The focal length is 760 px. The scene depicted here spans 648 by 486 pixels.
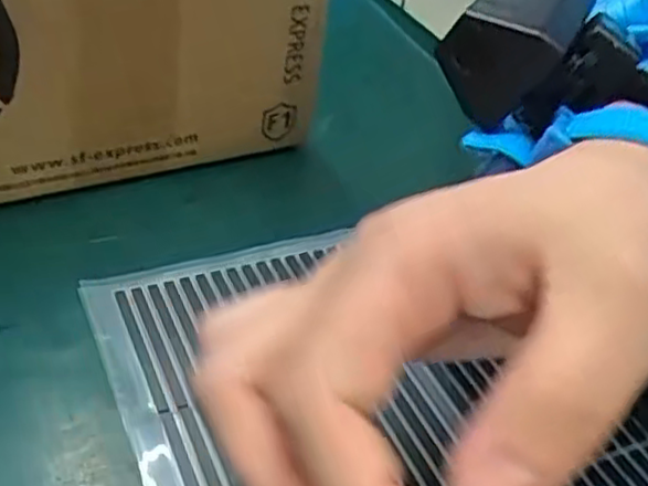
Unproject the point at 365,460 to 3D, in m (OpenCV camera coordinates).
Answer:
(0.008, 0.041, 0.145)

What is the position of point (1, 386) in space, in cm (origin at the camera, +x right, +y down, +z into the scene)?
(-10.8, 4.8, 24.8)

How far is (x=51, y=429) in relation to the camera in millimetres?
237

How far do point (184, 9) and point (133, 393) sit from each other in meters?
0.148

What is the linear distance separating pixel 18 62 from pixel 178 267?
0.327ft

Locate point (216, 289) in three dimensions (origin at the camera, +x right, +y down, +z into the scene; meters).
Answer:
(-0.043, 0.019, 0.302)

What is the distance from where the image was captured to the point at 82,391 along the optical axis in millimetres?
249

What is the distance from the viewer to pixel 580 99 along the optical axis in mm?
226

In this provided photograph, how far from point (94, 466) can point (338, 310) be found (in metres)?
0.116

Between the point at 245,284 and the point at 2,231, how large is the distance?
4.07 inches

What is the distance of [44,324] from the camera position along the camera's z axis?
0.891ft

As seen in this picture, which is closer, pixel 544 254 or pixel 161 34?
pixel 544 254

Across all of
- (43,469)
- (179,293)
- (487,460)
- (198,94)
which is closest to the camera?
(487,460)

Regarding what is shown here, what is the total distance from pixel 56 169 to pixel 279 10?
11.5 centimetres

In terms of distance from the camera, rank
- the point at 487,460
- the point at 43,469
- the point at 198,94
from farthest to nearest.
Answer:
the point at 198,94, the point at 43,469, the point at 487,460

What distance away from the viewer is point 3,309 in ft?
0.893

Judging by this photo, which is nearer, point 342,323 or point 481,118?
point 342,323

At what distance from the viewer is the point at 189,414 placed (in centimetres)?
24.7

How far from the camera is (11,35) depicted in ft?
0.902

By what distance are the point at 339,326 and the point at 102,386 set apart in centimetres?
12.9

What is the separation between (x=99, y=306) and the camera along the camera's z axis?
0.281m

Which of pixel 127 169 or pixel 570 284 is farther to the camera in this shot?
pixel 127 169

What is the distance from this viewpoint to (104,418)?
0.243 meters
